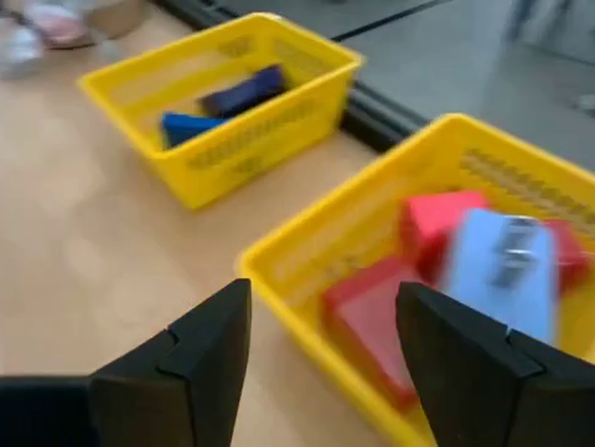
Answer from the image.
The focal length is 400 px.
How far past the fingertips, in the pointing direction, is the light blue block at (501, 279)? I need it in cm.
4.9 cm

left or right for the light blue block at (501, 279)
right

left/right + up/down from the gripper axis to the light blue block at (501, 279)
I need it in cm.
7.8 cm right, 2.2 cm down

